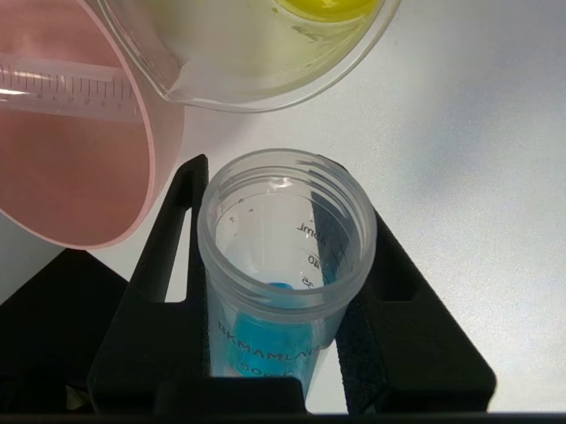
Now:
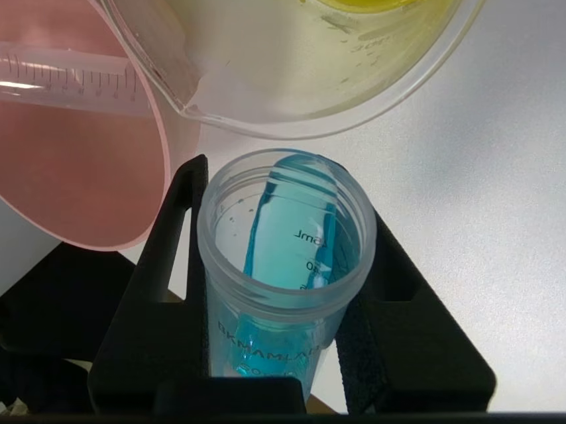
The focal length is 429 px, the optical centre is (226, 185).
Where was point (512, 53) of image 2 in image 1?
[462, 57]
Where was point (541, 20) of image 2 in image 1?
[485, 26]
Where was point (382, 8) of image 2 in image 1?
[346, 18]
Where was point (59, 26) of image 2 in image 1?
[51, 39]
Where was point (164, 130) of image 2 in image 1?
[147, 124]
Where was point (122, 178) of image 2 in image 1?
[109, 184]
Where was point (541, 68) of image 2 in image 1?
[488, 69]
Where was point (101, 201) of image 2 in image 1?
[88, 205]
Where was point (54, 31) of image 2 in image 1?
[46, 44]
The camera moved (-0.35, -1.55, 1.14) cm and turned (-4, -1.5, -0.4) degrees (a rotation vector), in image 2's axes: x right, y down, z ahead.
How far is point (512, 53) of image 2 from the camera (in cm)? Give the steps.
In image 1: (462, 57)
Lens distortion: small
Corrected for the turn = (462, 57) rotated by (4, 1.5, 0.4) degrees = (484, 23)
Shift in y = 23 - 53 = -30 px
Pixels from centre = 23 - 185 = -162 px
Depth = (focal length * move down - pixels from centre * move ahead) / shift = (429 * (-1.55) - (-162) * 1.14) / (-30) = (-664.95 - (-184.68)) / (-30) = -480.27 / (-30) = 16.0 cm
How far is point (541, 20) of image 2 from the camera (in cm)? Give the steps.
In image 1: (485, 26)
Lens distortion: small
Corrected for the turn = (485, 26) rotated by (4, 1.5, 0.4) degrees = (510, -10)
Shift in x = 510 - 541 = -31 px
Pixels from centre = 510 - 226 = 284 px
Depth = (focal length * move right - pixels from centre * move ahead) / shift = (429 * (-0.35) - 284 * 1.14) / (-31) = (-150.15 - 323.76) / (-31) = -473.91 / (-31) = 15.3 cm
